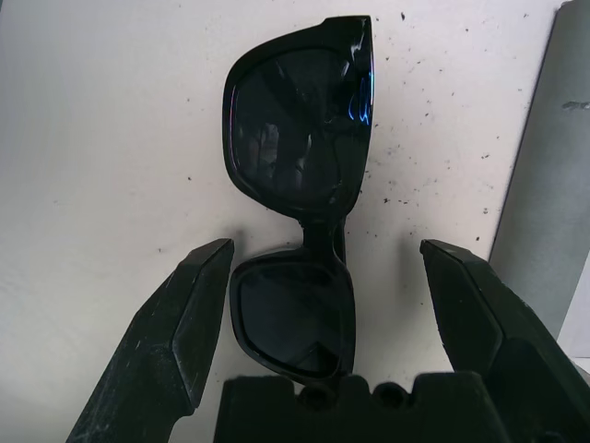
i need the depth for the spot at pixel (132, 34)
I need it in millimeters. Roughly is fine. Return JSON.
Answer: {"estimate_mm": 122}
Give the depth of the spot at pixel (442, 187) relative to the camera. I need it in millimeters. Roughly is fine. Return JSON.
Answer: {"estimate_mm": 150}
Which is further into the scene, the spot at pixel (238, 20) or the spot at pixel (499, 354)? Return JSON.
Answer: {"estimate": "spot at pixel (238, 20)"}
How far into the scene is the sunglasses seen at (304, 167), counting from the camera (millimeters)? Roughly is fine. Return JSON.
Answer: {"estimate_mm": 124}
